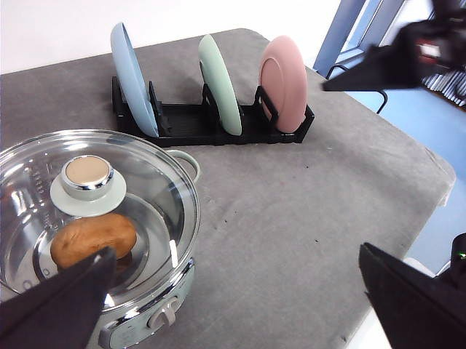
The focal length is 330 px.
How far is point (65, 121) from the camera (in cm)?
63.6
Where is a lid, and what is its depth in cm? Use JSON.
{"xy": [159, 198], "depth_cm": 47.9}
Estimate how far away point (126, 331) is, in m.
0.332
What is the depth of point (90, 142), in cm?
42.9
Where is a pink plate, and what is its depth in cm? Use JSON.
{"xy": [282, 75], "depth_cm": 65.0}
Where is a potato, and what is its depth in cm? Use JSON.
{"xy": [86, 235], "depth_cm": 38.0}
